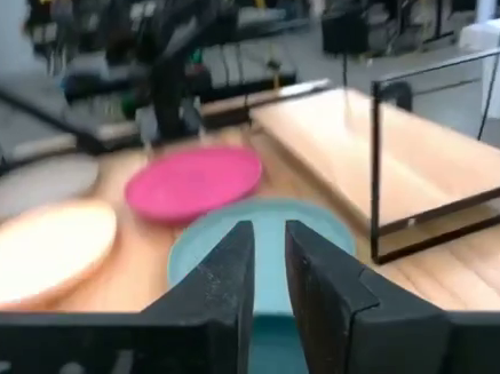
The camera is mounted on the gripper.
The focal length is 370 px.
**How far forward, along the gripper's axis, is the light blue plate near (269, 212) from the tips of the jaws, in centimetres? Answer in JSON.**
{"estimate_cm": 32.0}

